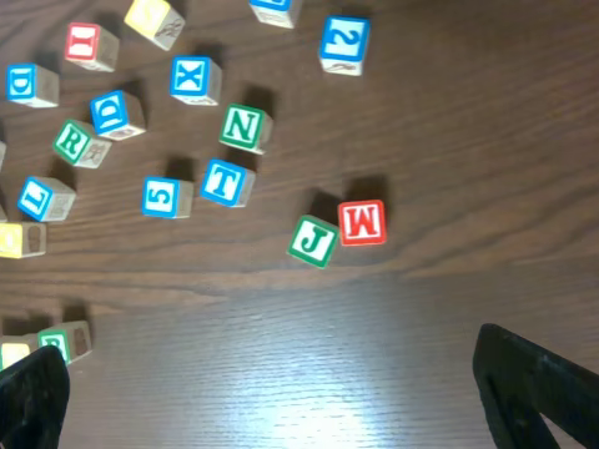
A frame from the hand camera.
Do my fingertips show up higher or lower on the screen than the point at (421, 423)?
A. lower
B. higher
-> B
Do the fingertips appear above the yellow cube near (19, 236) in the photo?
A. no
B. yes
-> A
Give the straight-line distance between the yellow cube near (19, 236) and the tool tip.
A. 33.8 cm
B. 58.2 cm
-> A
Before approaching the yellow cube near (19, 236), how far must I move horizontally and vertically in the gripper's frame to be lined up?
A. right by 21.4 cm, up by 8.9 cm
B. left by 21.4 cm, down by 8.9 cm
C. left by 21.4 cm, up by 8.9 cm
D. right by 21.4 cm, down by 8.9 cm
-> B
